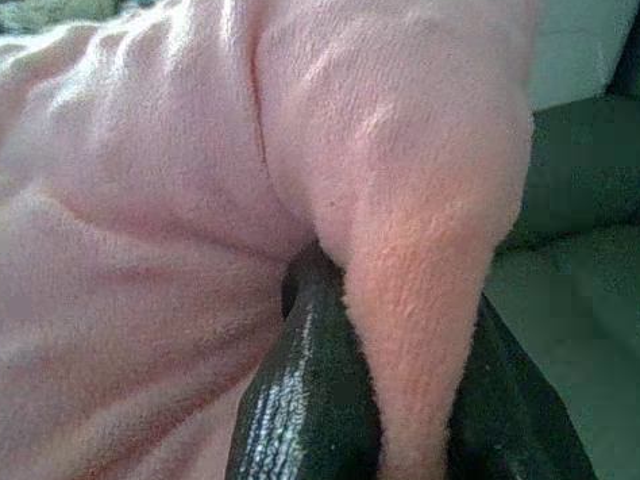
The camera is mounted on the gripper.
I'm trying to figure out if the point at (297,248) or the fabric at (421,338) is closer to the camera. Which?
The fabric at (421,338)
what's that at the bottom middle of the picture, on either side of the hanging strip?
dark, shiny gripper fingers
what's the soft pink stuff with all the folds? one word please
cloth
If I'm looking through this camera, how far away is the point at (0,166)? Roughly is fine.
11 cm
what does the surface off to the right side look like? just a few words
a plain grey-green surface
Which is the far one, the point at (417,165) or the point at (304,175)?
The point at (304,175)
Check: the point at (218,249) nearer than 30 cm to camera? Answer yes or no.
Yes
